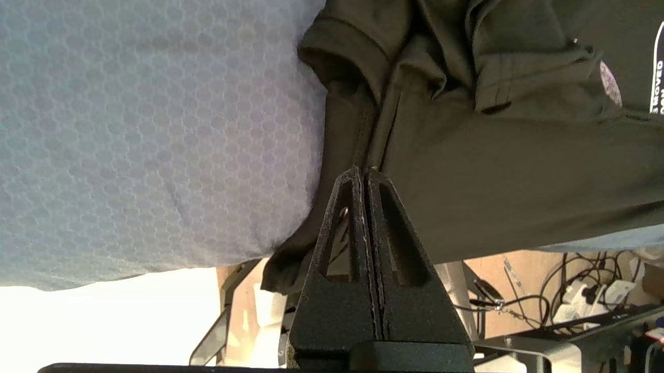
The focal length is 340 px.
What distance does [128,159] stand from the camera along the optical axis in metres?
0.16

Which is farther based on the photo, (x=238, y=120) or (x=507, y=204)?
(x=507, y=204)

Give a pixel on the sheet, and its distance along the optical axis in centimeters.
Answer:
(129, 129), 15.7 centimeters

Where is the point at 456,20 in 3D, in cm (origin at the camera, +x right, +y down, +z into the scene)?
(6.1, -8.4, 16.4)

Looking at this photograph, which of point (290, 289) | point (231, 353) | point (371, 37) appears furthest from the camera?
point (231, 353)

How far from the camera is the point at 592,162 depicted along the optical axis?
9.51 inches

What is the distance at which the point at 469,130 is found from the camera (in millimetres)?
201

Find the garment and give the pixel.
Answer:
[519, 171]

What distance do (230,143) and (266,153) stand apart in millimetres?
19

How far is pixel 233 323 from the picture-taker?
51.2cm

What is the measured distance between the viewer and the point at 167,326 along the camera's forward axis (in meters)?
0.54

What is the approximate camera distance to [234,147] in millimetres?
175

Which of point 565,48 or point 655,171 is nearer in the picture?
point 565,48

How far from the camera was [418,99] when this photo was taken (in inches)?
6.80

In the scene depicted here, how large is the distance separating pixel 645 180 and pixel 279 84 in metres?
0.29

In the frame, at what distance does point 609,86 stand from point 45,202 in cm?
36.3

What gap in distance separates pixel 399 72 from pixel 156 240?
0.16 meters

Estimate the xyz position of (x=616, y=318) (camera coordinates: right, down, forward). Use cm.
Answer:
(38.2, 17.0, 44.7)

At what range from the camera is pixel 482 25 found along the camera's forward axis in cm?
16.5
